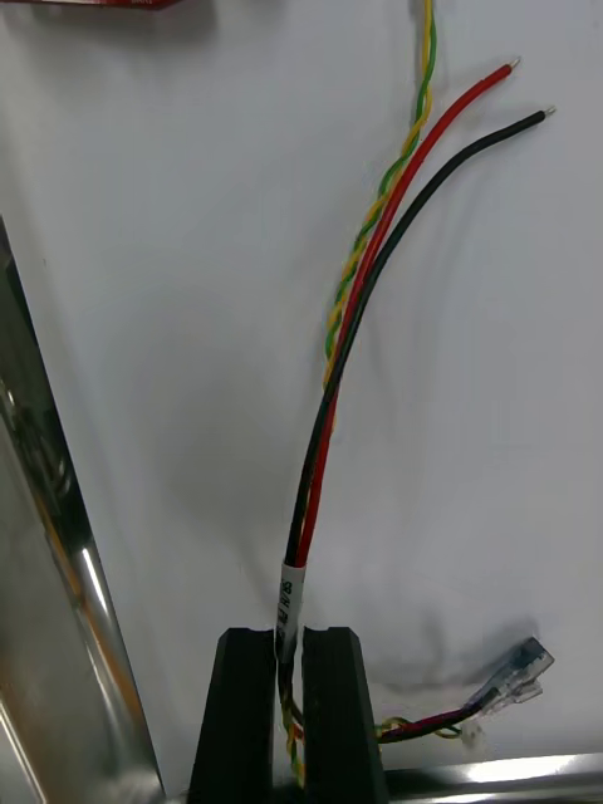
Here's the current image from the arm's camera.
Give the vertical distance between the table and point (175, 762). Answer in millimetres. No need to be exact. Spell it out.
zero millimetres
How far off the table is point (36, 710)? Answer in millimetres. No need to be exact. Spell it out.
twenty-three millimetres
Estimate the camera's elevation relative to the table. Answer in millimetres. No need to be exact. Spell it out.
one hundred five millimetres
